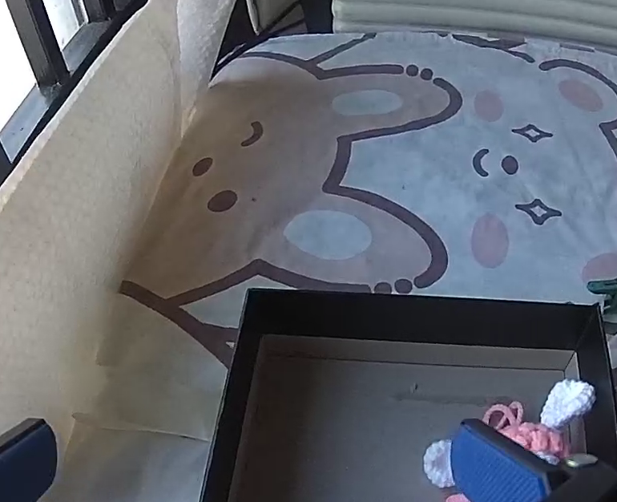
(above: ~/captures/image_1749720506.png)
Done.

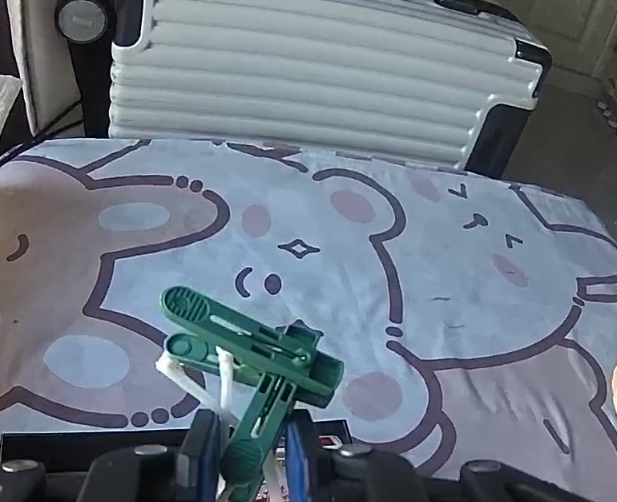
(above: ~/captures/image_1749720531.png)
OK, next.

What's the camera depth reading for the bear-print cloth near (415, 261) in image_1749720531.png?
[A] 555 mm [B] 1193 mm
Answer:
[A] 555 mm
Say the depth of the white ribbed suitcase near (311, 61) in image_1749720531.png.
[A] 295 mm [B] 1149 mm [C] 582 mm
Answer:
[C] 582 mm
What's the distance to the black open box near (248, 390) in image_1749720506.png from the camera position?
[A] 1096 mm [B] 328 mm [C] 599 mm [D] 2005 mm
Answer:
[B] 328 mm
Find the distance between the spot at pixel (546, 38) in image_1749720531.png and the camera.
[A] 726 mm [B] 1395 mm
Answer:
[B] 1395 mm
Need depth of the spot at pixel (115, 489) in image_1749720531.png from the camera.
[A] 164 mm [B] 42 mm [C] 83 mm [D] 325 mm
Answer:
[C] 83 mm
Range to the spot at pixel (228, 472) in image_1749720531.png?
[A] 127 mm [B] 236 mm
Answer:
[A] 127 mm
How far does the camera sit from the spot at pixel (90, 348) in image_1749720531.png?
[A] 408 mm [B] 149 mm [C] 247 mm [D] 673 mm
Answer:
[A] 408 mm
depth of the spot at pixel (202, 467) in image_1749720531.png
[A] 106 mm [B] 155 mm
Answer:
[A] 106 mm
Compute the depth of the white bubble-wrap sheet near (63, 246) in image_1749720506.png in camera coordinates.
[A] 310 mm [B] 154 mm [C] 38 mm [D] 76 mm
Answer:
[A] 310 mm
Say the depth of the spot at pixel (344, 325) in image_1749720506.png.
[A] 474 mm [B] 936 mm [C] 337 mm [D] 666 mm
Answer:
[C] 337 mm
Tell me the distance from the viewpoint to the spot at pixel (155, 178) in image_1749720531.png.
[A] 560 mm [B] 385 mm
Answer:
[A] 560 mm
